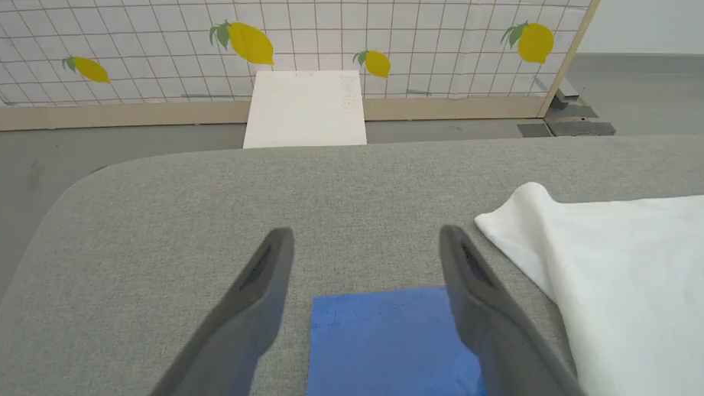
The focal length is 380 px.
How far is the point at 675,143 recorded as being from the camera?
1.213ft

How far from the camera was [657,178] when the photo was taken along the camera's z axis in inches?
12.99

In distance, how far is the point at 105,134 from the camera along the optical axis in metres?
0.90

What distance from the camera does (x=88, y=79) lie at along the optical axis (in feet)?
2.61

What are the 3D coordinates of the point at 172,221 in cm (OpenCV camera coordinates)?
(-14.4, 1.9, 30.0)

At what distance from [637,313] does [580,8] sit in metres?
0.73

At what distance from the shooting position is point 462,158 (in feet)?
1.14

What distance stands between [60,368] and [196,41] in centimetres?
68.0

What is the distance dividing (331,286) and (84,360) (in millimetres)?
164

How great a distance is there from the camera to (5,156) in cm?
85.8

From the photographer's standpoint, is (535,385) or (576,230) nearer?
(535,385)

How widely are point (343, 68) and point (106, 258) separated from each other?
0.65 meters

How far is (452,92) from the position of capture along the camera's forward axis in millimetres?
882

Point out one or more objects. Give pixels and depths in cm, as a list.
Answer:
- small white box [305,108]: 72.8 cm
- lemon-patterned screen [326,11]: 72.3 cm

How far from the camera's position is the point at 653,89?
3.429ft

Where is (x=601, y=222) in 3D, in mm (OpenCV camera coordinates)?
(196, 19, 290)

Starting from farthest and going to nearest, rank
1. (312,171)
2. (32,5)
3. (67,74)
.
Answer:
(67,74), (32,5), (312,171)

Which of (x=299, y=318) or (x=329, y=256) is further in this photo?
(x=329, y=256)
